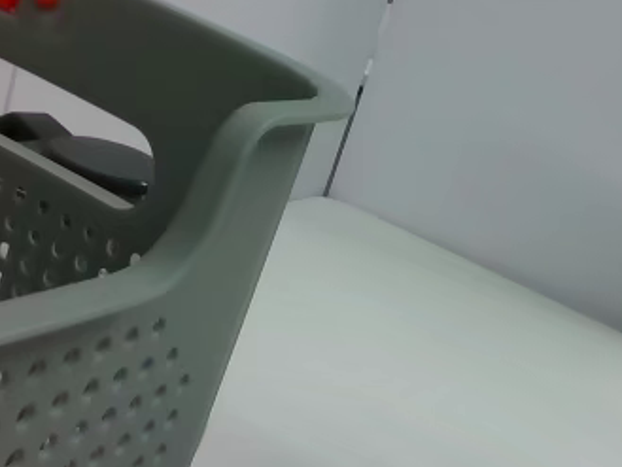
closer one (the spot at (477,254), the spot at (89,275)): The spot at (89,275)
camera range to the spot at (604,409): 0.690 metres
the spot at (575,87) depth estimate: 0.862 metres
